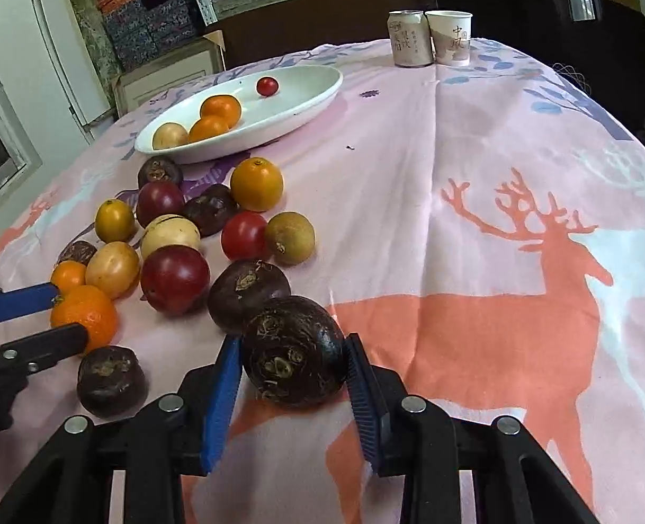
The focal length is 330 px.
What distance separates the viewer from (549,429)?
9.0 centimetres

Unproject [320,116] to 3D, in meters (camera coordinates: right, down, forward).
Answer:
(0.000, -0.157, 0.329)

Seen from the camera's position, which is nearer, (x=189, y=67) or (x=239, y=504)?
(x=239, y=504)

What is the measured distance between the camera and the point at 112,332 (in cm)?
16.2

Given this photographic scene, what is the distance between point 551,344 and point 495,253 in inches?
2.36

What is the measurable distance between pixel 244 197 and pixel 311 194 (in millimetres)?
48

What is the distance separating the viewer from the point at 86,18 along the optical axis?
959 millimetres

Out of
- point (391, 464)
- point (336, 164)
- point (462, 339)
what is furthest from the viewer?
point (336, 164)

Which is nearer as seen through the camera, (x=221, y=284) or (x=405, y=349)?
(x=405, y=349)

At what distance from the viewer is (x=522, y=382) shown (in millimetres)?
107

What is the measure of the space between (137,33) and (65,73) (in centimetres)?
41.5

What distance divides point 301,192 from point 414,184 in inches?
3.20

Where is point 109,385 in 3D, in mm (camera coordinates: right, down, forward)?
(-97, 58, 119)

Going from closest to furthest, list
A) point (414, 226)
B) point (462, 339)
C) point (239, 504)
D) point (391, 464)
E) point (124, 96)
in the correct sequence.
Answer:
point (391, 464) < point (239, 504) < point (462, 339) < point (414, 226) < point (124, 96)

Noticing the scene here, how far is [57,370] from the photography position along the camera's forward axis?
0.152m

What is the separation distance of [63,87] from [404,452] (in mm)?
1748

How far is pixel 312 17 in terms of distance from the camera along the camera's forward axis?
99.6 centimetres

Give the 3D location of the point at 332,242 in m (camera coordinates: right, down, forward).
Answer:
(0.006, -0.011, 0.189)

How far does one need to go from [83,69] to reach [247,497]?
1810mm

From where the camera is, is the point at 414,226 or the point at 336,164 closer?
the point at 414,226

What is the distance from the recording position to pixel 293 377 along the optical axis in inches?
4.20

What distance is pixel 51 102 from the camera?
957 millimetres

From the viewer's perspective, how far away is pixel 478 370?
116 millimetres
